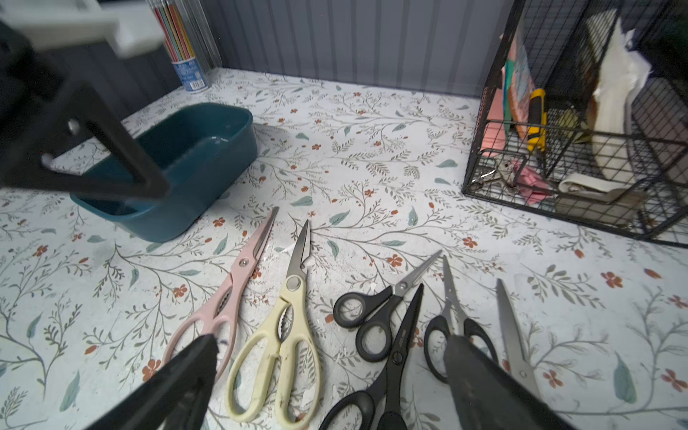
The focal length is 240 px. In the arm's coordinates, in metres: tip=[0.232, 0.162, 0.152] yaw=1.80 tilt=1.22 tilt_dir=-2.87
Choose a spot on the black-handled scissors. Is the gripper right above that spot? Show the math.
Black-handled scissors: at (369, 302)
Going straight down, the gripper lands at: (351, 403)
Offset right in the image ~ 0.021 m
Offset up in the image ~ 0.076 m
Image right, in the arm's axes = (cos(yaw), sin(yaw)) = (cos(1.80), sin(1.80)) = (-0.227, 0.974)
Image up, in the arm's axes = (-sin(yaw), cos(yaw)) = (-0.974, -0.227)
Move = offset right * image right + offset up * image up = 0.021 * (-0.227, 0.974) + 0.076 * (-0.974, -0.227) = (-0.079, 0.003) m
New position = tip + move = (0.232, 0.162) + (-0.079, 0.003) = (0.153, 0.165) m
Distance to move = sqrt((-0.079)**2 + 0.003**2) = 0.079 m
Lined up (within 0.02 m)? 0.079 >= 0.02, so no
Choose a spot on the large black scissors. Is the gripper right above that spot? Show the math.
Large black scissors: at (469, 329)
Going straight down, the gripper lands at: (351, 403)
Offset right in the image ~ 0.110 m
Offset up in the image ~ 0.051 m
Image right, in the arm's axes = (cos(yaw), sin(yaw)) = (cos(1.80), sin(1.80)) = (-0.227, 0.974)
Image up, in the arm's axes = (-sin(yaw), cos(yaw)) = (-0.974, -0.227)
Move = offset right * image right + offset up * image up = 0.110 * (-0.227, 0.974) + 0.051 * (-0.974, -0.227) = (-0.075, 0.096) m
New position = tip + move = (0.232, 0.162) + (-0.075, 0.096) = (0.157, 0.258) m
Distance to move = sqrt((-0.075)**2 + 0.096**2) = 0.122 m
Lined up (within 0.02 m)? 0.122 >= 0.02, so no
